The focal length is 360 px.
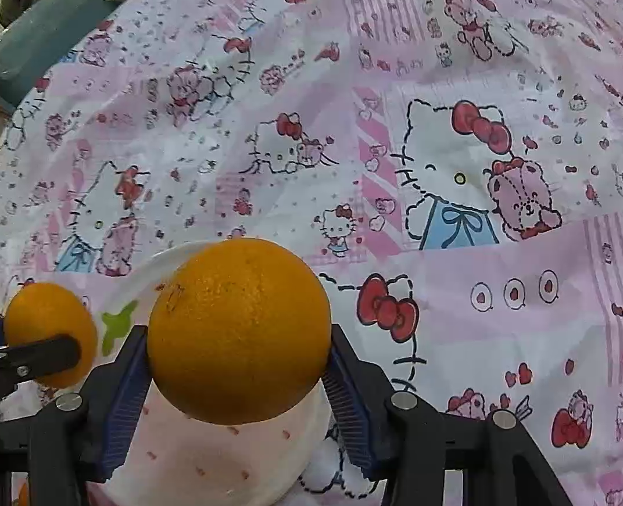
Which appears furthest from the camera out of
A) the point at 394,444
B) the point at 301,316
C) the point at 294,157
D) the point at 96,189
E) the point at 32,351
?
the point at 96,189

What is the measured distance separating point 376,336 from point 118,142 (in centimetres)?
33.9

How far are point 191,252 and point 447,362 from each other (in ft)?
0.623

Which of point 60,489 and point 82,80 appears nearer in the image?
point 60,489

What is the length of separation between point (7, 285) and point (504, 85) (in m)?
0.527

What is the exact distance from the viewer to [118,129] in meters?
0.348

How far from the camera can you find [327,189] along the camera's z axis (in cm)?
26.6

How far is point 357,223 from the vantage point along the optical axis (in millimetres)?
245

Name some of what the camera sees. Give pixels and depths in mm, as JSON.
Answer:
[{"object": "teal pillow", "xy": [47, 29], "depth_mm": 379}, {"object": "plate", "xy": [204, 477], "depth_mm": 186}]

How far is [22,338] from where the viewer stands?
0.481 feet

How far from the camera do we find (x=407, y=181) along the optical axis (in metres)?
0.247

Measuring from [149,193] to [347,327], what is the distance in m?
0.211

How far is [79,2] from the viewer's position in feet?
1.462

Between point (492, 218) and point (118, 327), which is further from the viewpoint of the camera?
point (118, 327)

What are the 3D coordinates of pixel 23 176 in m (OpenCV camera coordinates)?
(-0.380, -0.103, 0.358)

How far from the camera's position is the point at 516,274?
190 mm

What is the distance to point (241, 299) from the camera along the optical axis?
0.098 meters

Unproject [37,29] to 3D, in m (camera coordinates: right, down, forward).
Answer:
(-0.412, -0.363, 0.359)
